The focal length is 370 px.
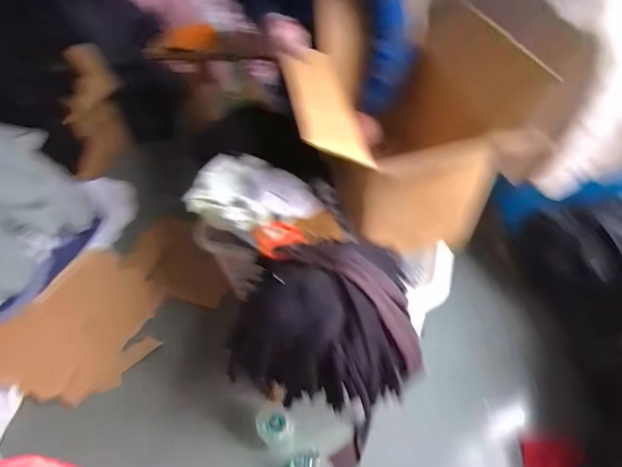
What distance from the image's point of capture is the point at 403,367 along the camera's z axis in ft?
2.066

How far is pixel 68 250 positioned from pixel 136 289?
0.897 ft

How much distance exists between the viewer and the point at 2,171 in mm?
1113

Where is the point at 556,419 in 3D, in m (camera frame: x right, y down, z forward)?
(0.562, 0.424, 0.842)

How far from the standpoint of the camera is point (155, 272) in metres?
1.415

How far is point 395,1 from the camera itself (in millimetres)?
900

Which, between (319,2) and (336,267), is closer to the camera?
(336,267)

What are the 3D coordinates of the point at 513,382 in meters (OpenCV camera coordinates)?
(0.509, 0.374, 0.928)

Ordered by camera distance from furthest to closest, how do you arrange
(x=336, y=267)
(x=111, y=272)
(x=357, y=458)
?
(x=111, y=272)
(x=357, y=458)
(x=336, y=267)

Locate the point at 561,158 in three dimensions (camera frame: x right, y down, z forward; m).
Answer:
(0.620, -0.185, 0.910)

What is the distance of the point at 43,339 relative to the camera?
128.3cm

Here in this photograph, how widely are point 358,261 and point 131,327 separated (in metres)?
1.131

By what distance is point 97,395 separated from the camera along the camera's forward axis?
3.559 ft

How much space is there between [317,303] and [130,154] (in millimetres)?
1399

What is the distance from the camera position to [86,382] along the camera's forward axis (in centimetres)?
129.4

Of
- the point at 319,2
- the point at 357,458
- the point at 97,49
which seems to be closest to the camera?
the point at 319,2

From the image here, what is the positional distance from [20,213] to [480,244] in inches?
54.88

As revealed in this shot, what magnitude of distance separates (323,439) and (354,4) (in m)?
1.096

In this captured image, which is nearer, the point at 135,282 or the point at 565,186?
the point at 565,186

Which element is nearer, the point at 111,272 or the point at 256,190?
the point at 256,190

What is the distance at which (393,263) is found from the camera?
659 millimetres

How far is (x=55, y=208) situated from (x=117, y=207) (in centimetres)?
50.1

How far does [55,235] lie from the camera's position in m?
1.269
